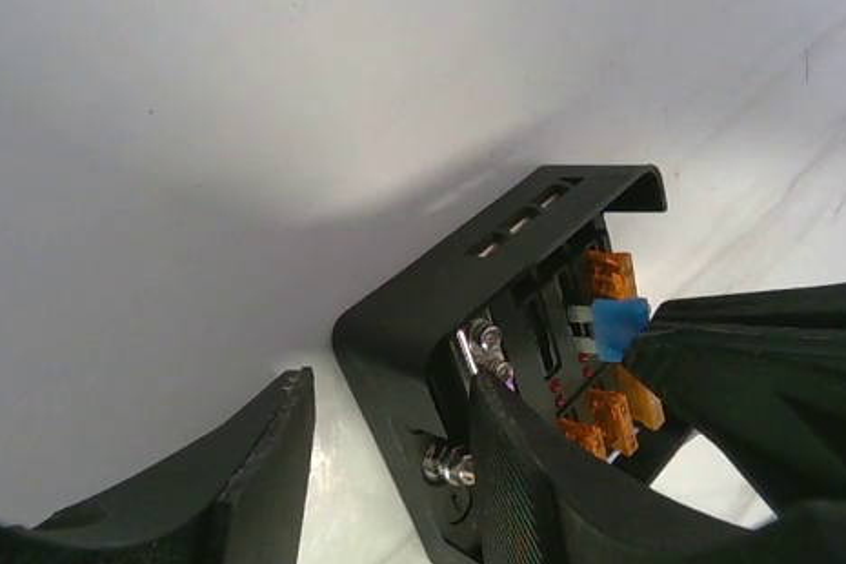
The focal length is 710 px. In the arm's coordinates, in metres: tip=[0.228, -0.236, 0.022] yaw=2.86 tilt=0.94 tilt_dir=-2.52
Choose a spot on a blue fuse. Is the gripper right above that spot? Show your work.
Blue fuse: at (619, 321)
Going straight down, the gripper lands at: (361, 377)
Offset right in the image ≈ 0.056 m
Offset up in the image ≈ 0.009 m
Image right, in the arm's axes = (cos(yaw), sin(yaw)) = (cos(2.86), sin(2.86)) = (-0.961, 0.278)
Image up, in the arm's axes = (-sin(yaw), cos(yaw)) = (-0.278, -0.961)
Move = offset right * image right + offset up * image up = 0.056 * (-0.961, 0.278) + 0.009 * (-0.278, -0.961) = (-0.056, 0.007) m
Target = tip + move = (0.228, -0.236) + (-0.056, 0.007) = (0.172, -0.229) m
Distance to move = sqrt((-0.056)^2 + 0.007^2) = 0.056 m
Lined up (within 0.02 m)? 0.056 >= 0.02, so no
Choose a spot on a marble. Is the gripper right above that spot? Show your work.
Marble: at (146, 106)
Going straight down, the gripper lands at: (361, 377)
Offset right in the image ≈ -0.037 m
Offset up in the image ≈ 0.055 m
Image right, in the arm's axes = (cos(yaw), sin(yaw)) = (cos(2.86), sin(2.86)) = (-0.961, 0.278)
Image up, in the arm's axes = (-sin(yaw), cos(yaw)) = (-0.278, -0.961)
Move = offset right * image right + offset up * image up = -0.037 * (-0.961, 0.278) + 0.055 * (-0.278, -0.961) = (0.020, -0.063) m
Target = tip + move = (0.228, -0.236) + (0.020, -0.063) = (0.248, -0.299) m
Distance to move = sqrt(0.020^2 + (-0.063)^2) = 0.066 m
Lined up (within 0.02 m)? 0.066 >= 0.02, so no
